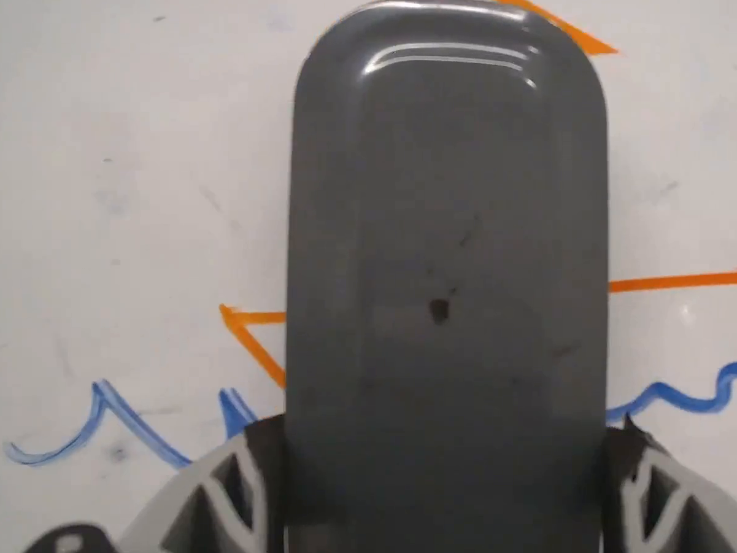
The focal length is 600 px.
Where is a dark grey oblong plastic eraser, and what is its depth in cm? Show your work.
Position in the image: (445, 286)
Opposite edges: (287, 330), (606, 337)
Apparent size = sqrt((606 - 287)**2 + (337 - 330)**2) = 319 px
Real size ~ 5.9 cm
Distance from the camera = focal length * real size / apparent size = 600 * 5.9 / 319 = 11.1 cm
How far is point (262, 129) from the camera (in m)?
0.133
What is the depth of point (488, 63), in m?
0.113
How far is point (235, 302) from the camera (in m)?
0.135
